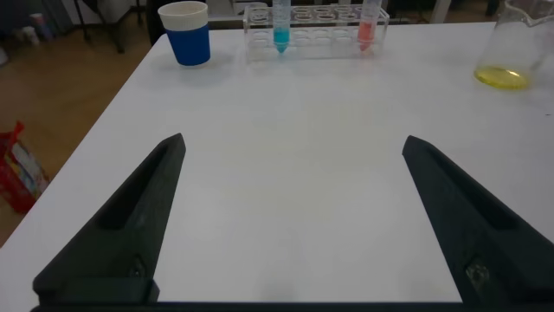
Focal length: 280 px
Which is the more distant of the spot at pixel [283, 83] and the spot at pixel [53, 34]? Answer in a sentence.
In this photo, of the spot at pixel [283, 83] and the spot at pixel [53, 34], the more distant one is the spot at pixel [53, 34].
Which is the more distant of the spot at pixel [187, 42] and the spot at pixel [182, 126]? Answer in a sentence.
In this photo, of the spot at pixel [187, 42] and the spot at pixel [182, 126], the more distant one is the spot at pixel [187, 42].
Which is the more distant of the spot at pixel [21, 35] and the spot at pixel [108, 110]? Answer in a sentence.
In this photo, of the spot at pixel [21, 35] and the spot at pixel [108, 110], the more distant one is the spot at pixel [21, 35].
